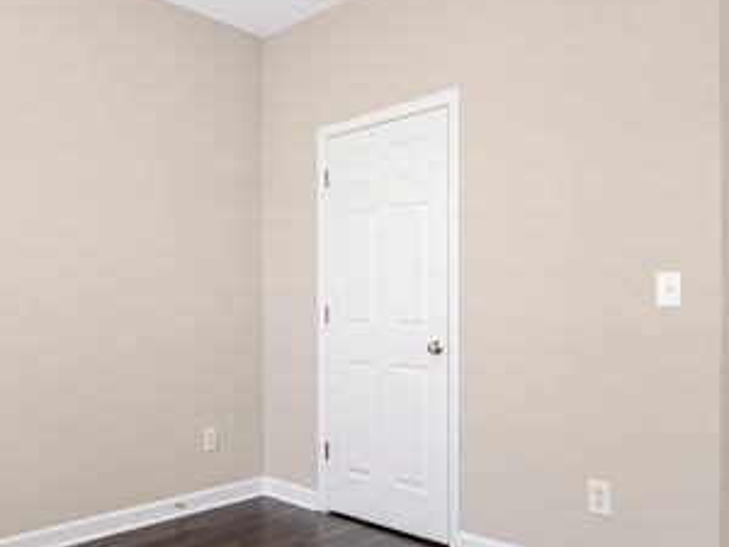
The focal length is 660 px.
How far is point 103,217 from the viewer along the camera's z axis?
10.7 ft

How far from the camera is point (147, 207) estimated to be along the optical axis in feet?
11.3

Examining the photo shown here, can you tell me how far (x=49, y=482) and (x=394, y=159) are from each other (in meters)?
2.34

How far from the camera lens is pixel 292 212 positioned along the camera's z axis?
3952 mm

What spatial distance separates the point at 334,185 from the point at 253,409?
56.5 inches

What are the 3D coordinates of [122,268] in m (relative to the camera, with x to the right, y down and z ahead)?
(-1.27, -0.02, 3.32)

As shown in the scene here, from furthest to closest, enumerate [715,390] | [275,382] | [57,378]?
[275,382] > [57,378] > [715,390]

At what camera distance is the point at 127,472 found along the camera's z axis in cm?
327

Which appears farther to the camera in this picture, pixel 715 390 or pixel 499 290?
pixel 499 290

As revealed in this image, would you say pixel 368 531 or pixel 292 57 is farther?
pixel 292 57

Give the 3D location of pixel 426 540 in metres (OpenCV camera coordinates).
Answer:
(0.29, 1.31, 3.22)

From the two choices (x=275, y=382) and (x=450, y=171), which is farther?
(x=275, y=382)

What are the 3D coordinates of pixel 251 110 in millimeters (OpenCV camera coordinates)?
(-719, -995, 4070)

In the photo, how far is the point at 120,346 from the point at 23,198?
2.86 ft

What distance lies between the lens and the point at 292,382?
3898 millimetres

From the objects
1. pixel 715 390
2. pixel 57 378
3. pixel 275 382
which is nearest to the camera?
pixel 715 390

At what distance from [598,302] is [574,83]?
902 mm

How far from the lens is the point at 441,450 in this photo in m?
3.20

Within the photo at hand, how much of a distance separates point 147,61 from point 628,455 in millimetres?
2978

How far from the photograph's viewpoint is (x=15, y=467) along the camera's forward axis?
2.82 metres

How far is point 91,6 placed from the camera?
10.7 feet

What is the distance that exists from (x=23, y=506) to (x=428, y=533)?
1.93m

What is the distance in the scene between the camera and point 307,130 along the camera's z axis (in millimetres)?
3886
